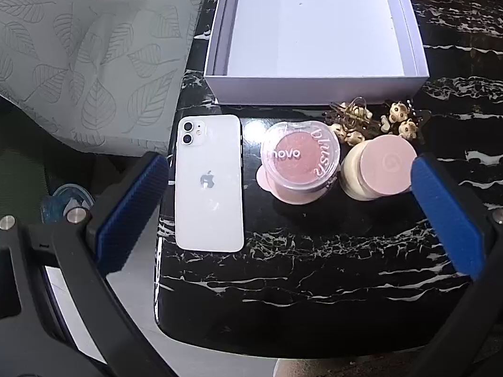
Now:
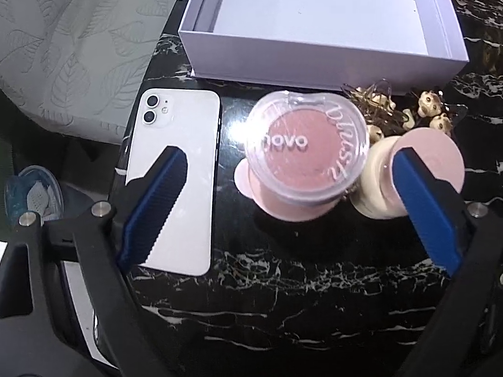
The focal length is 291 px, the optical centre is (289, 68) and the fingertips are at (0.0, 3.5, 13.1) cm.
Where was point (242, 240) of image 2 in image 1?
[266, 223]
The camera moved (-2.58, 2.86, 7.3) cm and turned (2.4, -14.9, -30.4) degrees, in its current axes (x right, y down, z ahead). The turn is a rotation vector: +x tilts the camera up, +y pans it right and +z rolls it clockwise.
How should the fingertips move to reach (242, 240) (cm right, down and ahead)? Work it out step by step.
In image 1: (266, 223)
Lens distortion: too large to triangulate
Depth by eye ~ 17.3 cm
Right of the camera ~ -3.2 cm
Down from the camera ~ 11.9 cm
From the fingertips = (right, down, depth) - fingertips = (-3.2, 11.9, 17.3) - (0.0, 3.5, 13.1) = (-3.2, 8.4, 4.2) cm
Is that point where the fingertips would close? no
